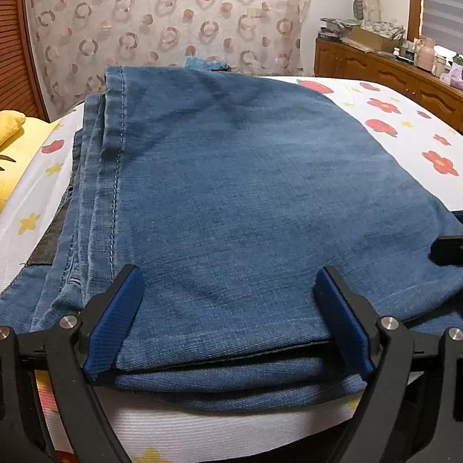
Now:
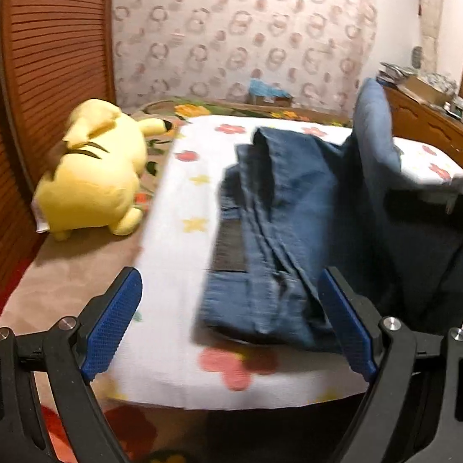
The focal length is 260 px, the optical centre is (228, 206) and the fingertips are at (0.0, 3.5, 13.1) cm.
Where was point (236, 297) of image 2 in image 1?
[27, 298]
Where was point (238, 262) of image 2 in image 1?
[51, 251]
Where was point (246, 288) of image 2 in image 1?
[42, 286]
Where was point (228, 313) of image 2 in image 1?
[8, 317]
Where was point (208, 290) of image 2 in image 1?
[7, 288]
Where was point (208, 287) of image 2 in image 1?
[10, 285]
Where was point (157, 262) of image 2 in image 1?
out of view
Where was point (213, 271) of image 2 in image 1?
[27, 265]
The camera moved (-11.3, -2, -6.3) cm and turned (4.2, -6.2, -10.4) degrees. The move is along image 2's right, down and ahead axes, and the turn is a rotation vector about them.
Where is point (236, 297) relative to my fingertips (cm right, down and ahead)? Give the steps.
Match in image 1: (27, 298)
Lens distortion: too large to triangulate
Estimated depth ≈ 16.9 cm
Right of the camera ≈ 0.5 cm
Down from the camera ≈ 6.2 cm
From the fingertips = (right, down, depth) - fingertips = (0.5, 6.2, 16.9) - (0.0, 3.5, 13.1) = (0.5, 2.7, 3.8) cm
Would the fingertips close on that exact spot? no
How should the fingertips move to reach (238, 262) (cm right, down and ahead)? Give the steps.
Match in image 1: (51, 251)
Lens distortion: too large to triangulate
Estimated depth ≈ 19.9 cm
Right of the camera = (x - centre x) · depth / focal length = (238 - 228) · 19.9 / 260 = 0.8 cm
Down from the camera = (y - centre y) · depth / focal length = (262 - 206) · 19.9 / 260 = 4.3 cm
From the fingertips = (right, down, depth) - fingertips = (0.8, 4.3, 19.9) - (0.0, 3.5, 13.1) = (0.8, 0.8, 6.8) cm
Would the fingertips close on that exact spot? no
